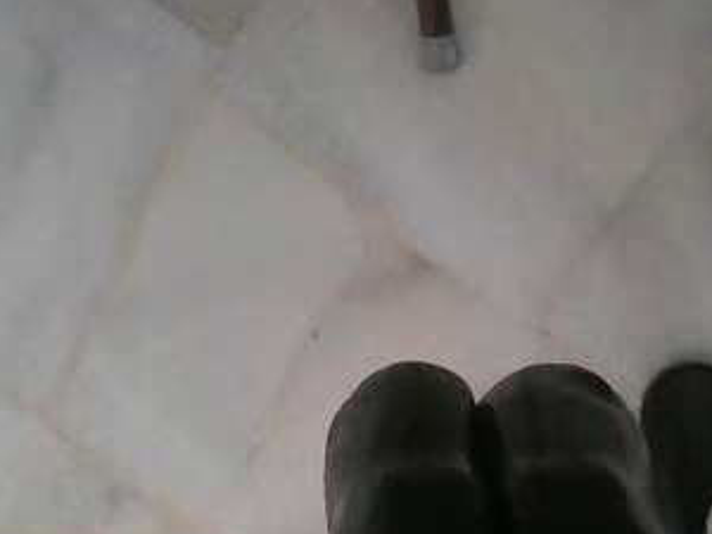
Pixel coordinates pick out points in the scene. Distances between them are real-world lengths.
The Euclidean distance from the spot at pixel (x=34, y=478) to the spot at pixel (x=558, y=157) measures 43.0 centimeters.
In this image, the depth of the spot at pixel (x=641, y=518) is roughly 7.7 centimeters.
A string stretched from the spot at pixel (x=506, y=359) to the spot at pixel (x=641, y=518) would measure 55.7 centimeters.
